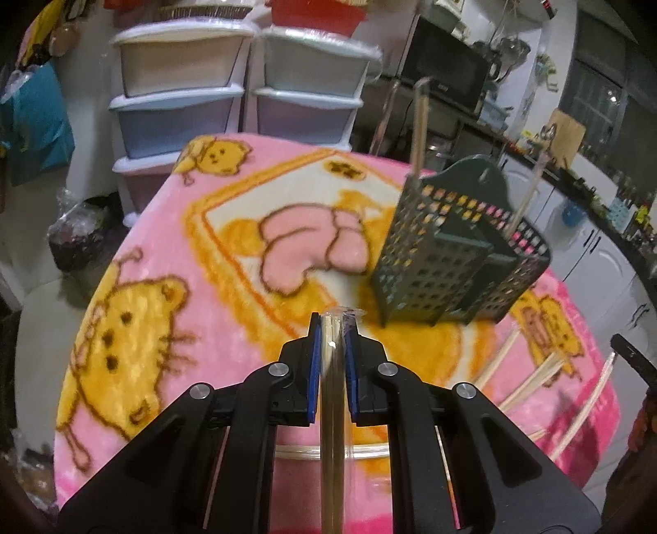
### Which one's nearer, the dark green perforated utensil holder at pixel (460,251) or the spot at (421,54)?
The dark green perforated utensil holder at pixel (460,251) is the nearer one.

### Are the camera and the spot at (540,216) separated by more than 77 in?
Nope

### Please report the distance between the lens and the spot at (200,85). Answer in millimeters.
Maybe 433 mm.

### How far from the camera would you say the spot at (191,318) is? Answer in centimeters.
It's about 19.0 cm away.

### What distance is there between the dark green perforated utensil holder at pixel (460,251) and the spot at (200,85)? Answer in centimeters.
Approximately 62.6 cm.

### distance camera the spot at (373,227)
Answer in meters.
Approximately 0.350 m.

